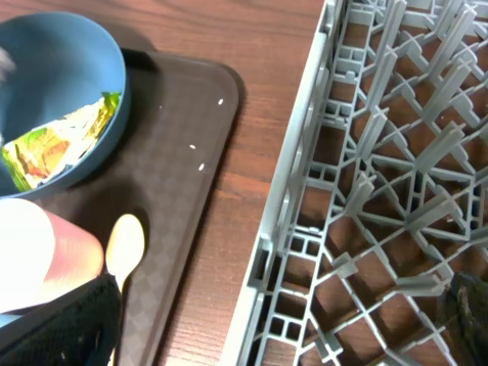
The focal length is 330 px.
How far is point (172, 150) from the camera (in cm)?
33.3
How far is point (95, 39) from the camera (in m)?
0.338
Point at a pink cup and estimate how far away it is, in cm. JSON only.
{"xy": [27, 257], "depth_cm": 22.0}
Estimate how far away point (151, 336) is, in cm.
27.6
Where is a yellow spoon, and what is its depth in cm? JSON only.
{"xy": [124, 254], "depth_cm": 29.3}
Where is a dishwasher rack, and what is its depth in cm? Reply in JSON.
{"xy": [413, 145], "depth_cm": 31.1}
